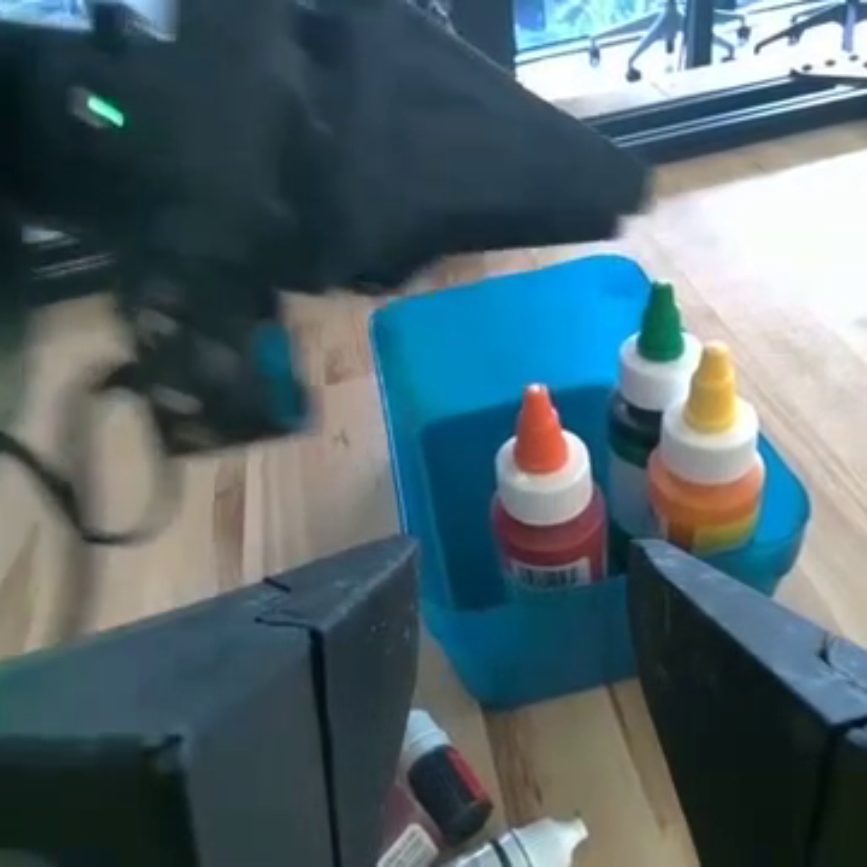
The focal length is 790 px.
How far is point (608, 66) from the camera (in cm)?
330.2
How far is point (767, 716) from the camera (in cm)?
6.8
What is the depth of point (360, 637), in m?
0.07
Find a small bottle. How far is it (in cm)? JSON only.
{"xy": [550, 506], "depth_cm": 22.1}
